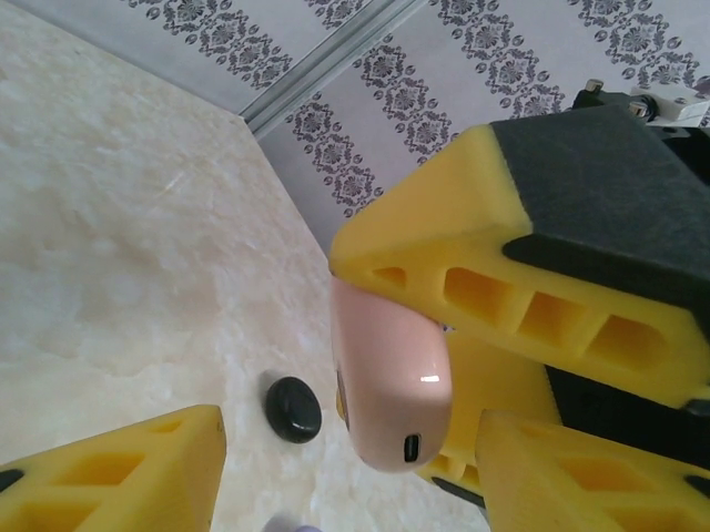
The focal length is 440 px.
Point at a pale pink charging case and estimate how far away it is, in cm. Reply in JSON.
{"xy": [391, 354], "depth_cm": 7.7}
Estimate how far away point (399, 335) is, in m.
0.077
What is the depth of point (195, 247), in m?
0.350
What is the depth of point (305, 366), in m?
0.392
